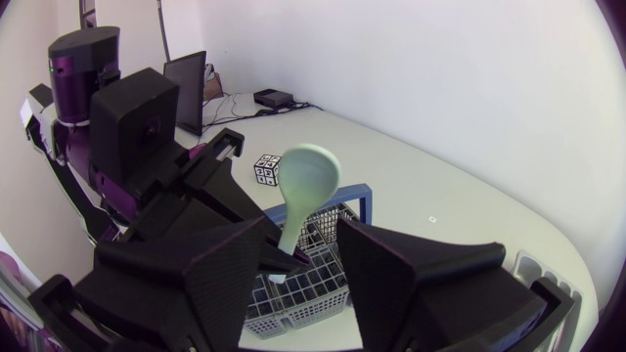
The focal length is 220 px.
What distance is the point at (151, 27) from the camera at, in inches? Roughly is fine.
Around 64 in.
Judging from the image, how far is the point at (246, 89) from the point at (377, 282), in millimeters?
Approximately 1793 mm.
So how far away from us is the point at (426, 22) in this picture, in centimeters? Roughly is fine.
Roughly 48 cm.
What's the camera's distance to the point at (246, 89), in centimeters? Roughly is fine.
Around 167 cm.
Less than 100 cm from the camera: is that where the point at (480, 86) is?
Yes.
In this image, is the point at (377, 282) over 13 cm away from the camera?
No.
